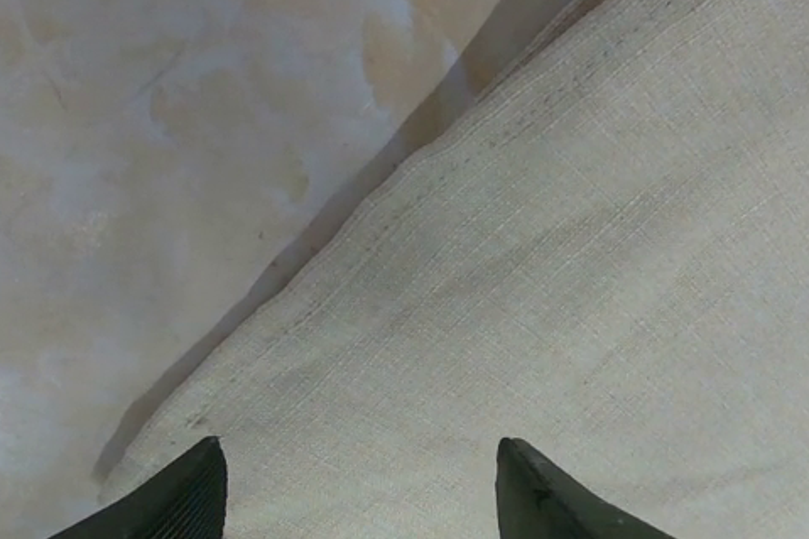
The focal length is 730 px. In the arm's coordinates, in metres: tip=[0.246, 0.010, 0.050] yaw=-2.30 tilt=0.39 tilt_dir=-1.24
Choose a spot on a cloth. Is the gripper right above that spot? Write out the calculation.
Cloth: at (705, 271)
Spot straight below the gripper: (331, 364)
Gap right in the image: about 0.097 m
Gap up in the image: about 0.019 m
Image right, in the arm's axes = (cos(yaw), sin(yaw)) = (cos(-2.30), sin(-2.30)) = (-0.666, -0.746)
Image up, in the arm's axes = (-sin(yaw), cos(yaw)) = (0.746, -0.666)
Move = gap right * image right + gap up * image up = 0.097 * (-0.666, -0.746) + 0.019 * (0.746, -0.666) = (-0.050, -0.085) m
Goal = tip + move = (0.246, 0.010) + (-0.050, -0.085) = (0.196, -0.075) m
Distance to move = sqrt((-0.050)^2 + (-0.085)^2) = 0.099 m
Lined up (within 0.02 m)? 0.099 >= 0.02, so no
